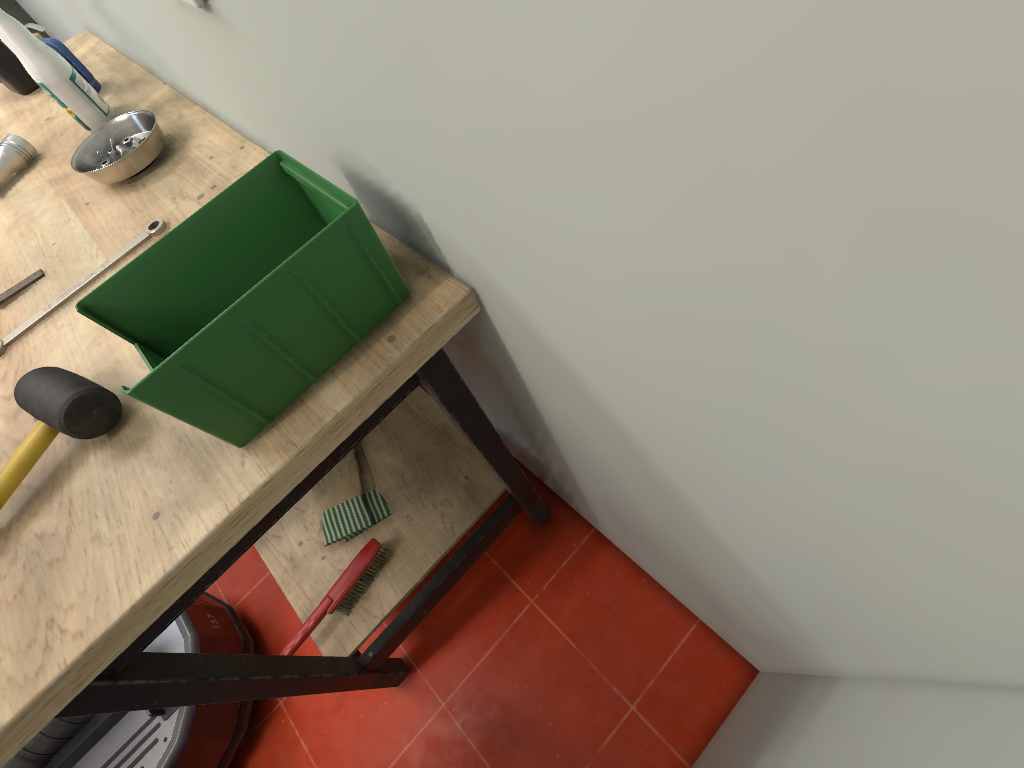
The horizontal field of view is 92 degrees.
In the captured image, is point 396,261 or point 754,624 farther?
point 754,624

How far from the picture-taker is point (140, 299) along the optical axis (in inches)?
18.68

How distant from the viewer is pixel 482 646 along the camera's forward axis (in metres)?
1.17

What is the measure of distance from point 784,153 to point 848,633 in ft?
1.60

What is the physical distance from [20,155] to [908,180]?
4.296 ft

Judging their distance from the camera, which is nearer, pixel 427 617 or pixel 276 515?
pixel 276 515

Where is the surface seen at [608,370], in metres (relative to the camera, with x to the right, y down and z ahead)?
(0.081, -0.011, 0.413)

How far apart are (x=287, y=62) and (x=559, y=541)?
1108 millimetres

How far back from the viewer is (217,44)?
535mm

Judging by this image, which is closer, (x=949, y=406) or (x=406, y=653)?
(x=949, y=406)

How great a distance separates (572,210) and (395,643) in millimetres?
1036

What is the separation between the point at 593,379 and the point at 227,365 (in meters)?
0.32

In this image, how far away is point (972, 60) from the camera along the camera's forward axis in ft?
0.38

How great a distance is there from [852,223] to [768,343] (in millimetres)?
84

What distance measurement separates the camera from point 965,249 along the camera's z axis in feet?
0.48

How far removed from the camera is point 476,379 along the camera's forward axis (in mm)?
907

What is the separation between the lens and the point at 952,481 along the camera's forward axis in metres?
0.22

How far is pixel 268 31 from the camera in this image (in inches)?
15.95

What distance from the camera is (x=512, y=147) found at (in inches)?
10.81

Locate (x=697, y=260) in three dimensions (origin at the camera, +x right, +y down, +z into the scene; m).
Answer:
(0.087, -0.058, 0.233)

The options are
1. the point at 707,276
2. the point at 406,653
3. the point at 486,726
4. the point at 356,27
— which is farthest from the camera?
the point at 406,653

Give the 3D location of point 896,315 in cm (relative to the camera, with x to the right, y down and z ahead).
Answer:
(13.8, -2.5, 17.8)

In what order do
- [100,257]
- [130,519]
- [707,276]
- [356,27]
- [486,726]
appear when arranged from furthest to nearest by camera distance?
[486,726], [100,257], [130,519], [356,27], [707,276]
